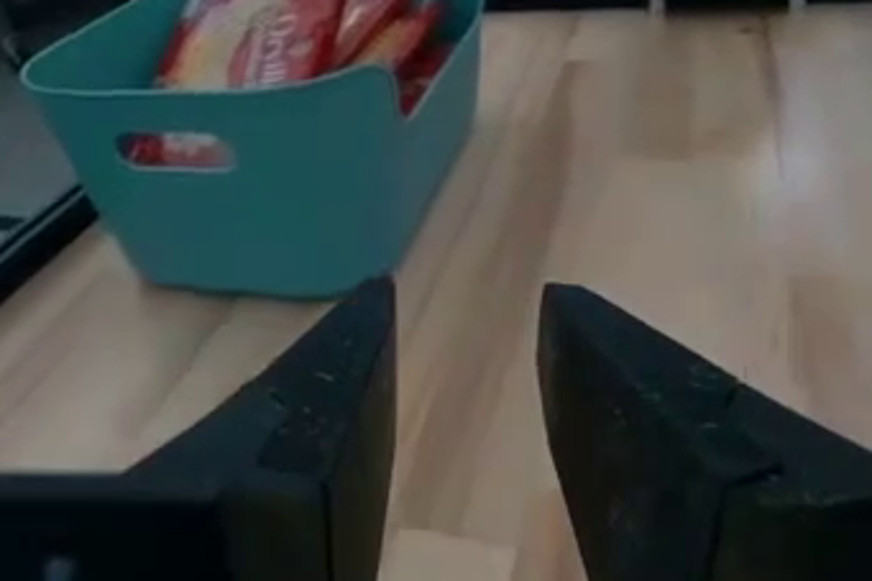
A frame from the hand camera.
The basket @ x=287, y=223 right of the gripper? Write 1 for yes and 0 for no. 0
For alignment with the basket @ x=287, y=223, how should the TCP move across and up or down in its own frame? 6.4cm left and 9.2cm down.
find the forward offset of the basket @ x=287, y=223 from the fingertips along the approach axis 24.9cm.
